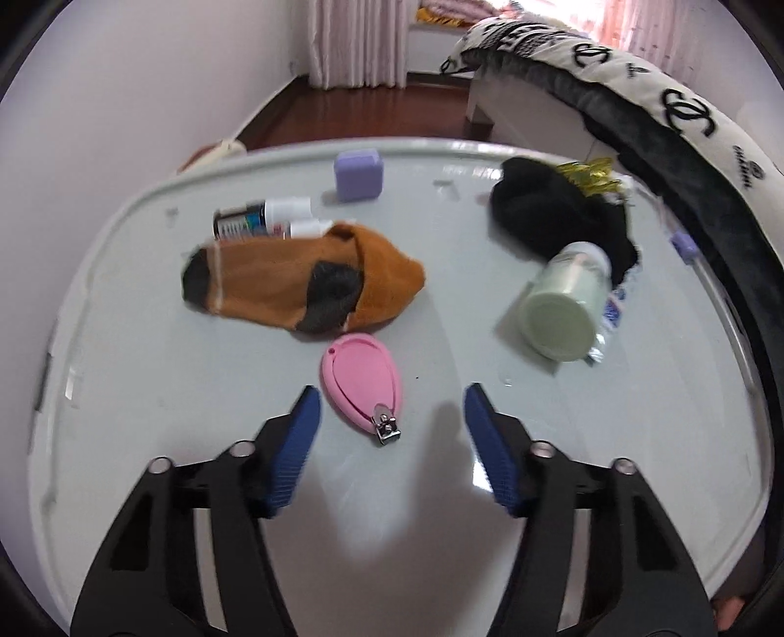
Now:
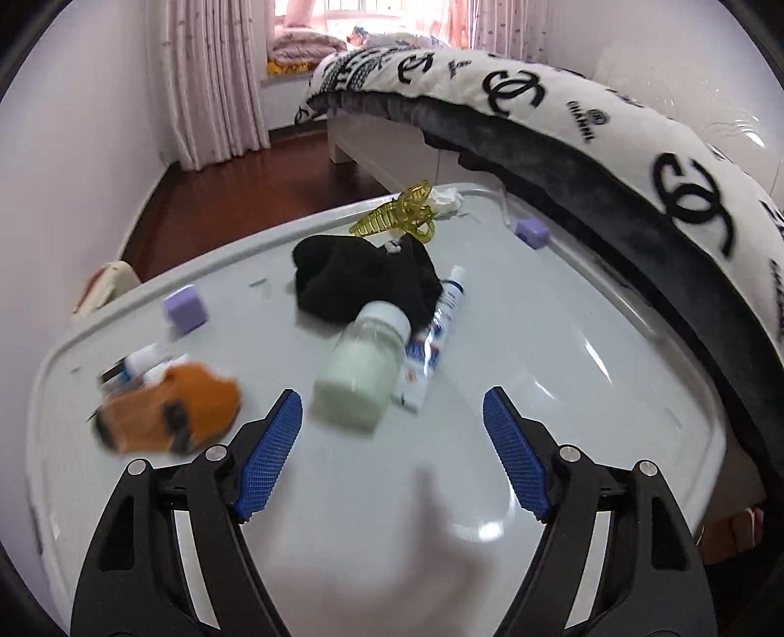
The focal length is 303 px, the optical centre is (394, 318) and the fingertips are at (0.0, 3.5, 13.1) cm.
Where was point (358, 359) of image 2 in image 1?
[585, 286]
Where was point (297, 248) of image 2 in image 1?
[508, 162]
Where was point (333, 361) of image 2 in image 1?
[562, 278]
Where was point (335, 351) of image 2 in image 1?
[559, 270]
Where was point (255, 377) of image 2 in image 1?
[434, 273]
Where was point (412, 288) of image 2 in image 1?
[621, 243]
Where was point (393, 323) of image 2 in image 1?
[605, 267]
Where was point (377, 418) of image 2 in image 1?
[577, 352]
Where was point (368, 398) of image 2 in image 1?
[592, 325]
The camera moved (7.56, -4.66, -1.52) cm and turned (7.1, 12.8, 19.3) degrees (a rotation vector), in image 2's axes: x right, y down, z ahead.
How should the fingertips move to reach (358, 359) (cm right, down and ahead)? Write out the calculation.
Same point in image 1: (585, 286)
Lens distortion: too large to triangulate
Estimated depth ≈ 16.2 cm
Right of the camera = (x - centre x) · depth / focal length = (358 - 394) · 16.2 / 303 = -1.9 cm
Down from the camera = (y - centre y) · depth / focal length = (359 - 318) · 16.2 / 303 = 2.2 cm
From the fingertips = (right, down, depth) - fingertips = (-1.9, 2.2, 16.2) - (0.0, 3.5, 13.1) = (-1.9, -1.3, 3.1) cm
If I closed now, would that point be between the fingertips? no
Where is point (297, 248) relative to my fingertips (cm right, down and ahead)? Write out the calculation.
Same point in image 1: (508, 162)
Lens distortion: too large to triangulate
Estimated depth ≈ 21.9 cm
Right of the camera ≈ -7.4 cm
Down from the camera ≈ -5.4 cm
From the fingertips = (right, down, depth) - fingertips = (-7.4, -5.4, 21.9) - (0.0, 3.5, 13.1) = (-7.4, -8.9, 8.8) cm
If I closed now, would that point be between the fingertips? no
